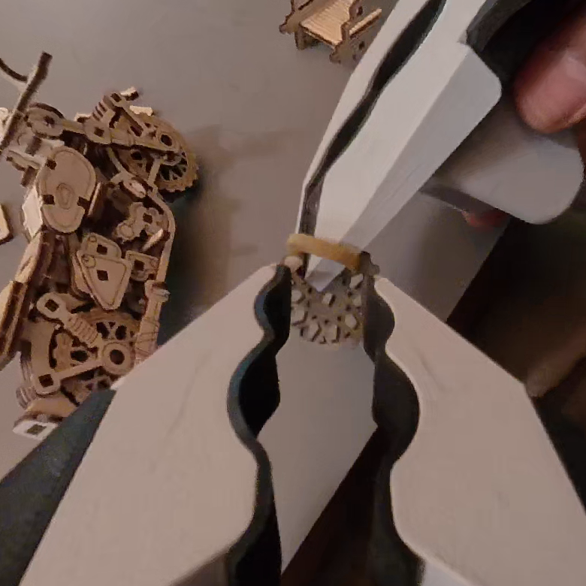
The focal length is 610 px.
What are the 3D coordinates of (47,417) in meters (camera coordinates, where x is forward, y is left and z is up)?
(0.163, 0.064, -0.034)

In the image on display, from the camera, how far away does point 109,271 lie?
186 millimetres

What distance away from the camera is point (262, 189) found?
0.24m

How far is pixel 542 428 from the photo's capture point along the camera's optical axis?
8.5 cm

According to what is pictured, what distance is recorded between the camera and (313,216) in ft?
0.51

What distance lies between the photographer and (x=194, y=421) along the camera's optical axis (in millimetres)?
89

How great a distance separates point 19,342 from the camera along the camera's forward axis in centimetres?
17.2

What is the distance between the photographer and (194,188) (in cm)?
24.4

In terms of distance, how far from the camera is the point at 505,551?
0.221 feet

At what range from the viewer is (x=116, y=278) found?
186 millimetres
